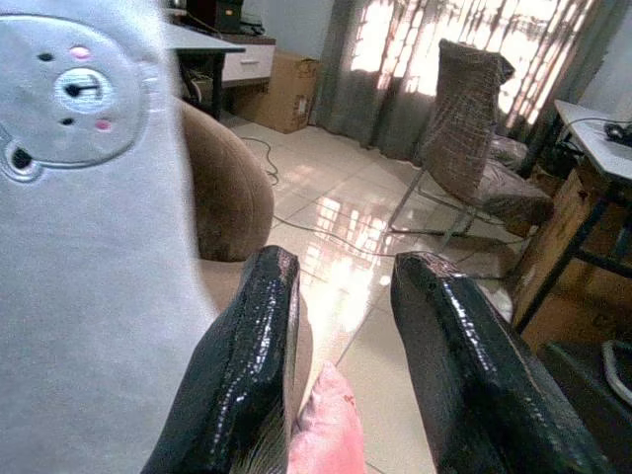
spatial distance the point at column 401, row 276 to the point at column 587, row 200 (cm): 142
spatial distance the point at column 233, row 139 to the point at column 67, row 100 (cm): 67
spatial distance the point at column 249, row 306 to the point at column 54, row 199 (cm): 17
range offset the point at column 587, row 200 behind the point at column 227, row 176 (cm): 46
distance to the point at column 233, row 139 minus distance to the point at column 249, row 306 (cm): 77
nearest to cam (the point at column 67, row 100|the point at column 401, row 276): point at column 401, row 276
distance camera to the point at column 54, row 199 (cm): 19
